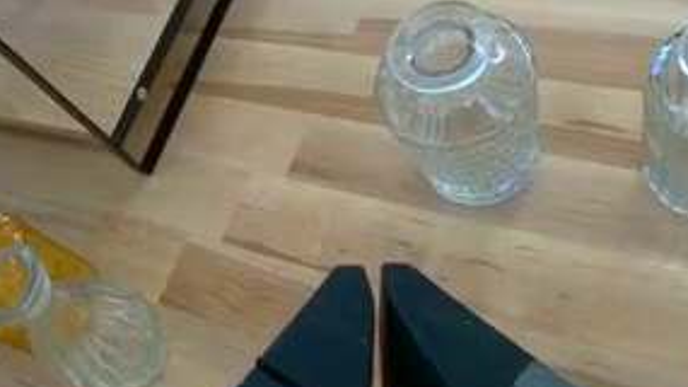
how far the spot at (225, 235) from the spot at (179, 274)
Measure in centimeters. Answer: Looks like 3 cm.
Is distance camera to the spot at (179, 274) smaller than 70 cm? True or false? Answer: True.
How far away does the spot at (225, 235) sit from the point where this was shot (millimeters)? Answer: The depth is 444 mm.
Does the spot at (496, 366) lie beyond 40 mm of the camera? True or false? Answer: True.
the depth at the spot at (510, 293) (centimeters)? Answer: 38 cm.
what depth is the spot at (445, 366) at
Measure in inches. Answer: Looks like 3 in.
